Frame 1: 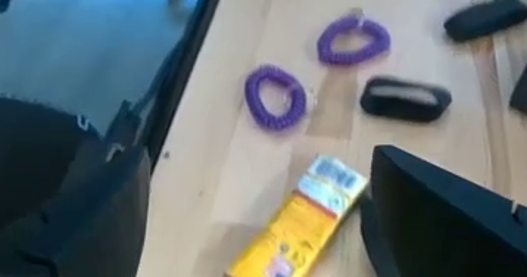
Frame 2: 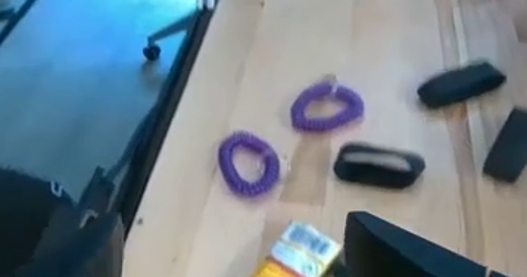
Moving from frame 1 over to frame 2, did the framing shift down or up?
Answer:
up
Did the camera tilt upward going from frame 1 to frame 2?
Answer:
yes
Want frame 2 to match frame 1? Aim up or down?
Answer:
down
